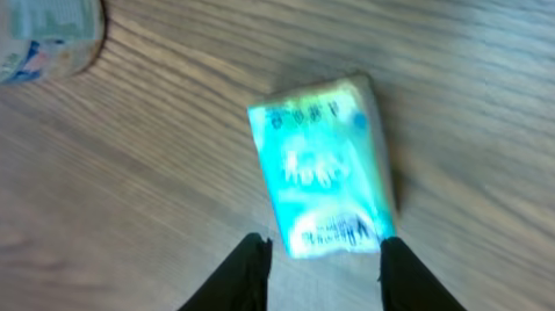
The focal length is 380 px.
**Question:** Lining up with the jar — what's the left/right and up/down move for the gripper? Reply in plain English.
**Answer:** Move 0.128 m left and 0.048 m up.

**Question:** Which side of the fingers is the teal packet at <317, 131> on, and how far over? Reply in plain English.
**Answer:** 0.007 m left, roughly.

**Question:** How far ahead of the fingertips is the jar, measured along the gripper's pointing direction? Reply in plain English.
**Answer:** The jar is 0.091 m ahead.

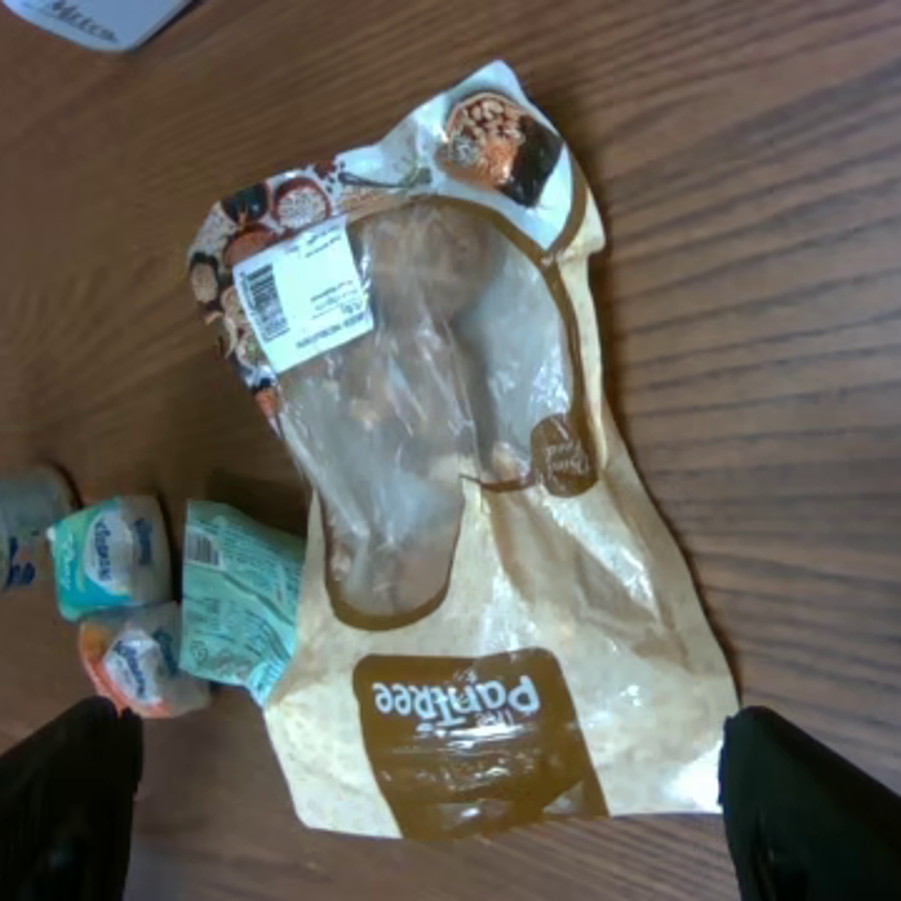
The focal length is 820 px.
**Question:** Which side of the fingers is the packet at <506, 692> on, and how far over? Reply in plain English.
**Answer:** 0.016 m right, roughly.

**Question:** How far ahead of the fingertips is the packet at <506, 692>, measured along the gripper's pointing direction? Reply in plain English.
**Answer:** The packet at <506, 692> is 0.107 m ahead.

